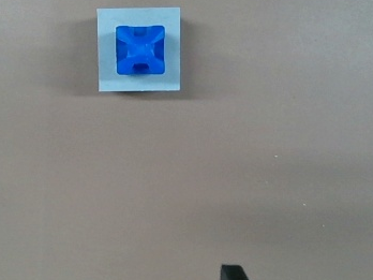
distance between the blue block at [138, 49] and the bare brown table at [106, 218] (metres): 0.252
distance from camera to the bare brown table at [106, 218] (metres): 0.569
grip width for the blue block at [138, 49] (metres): 0.051
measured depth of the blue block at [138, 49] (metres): 0.433
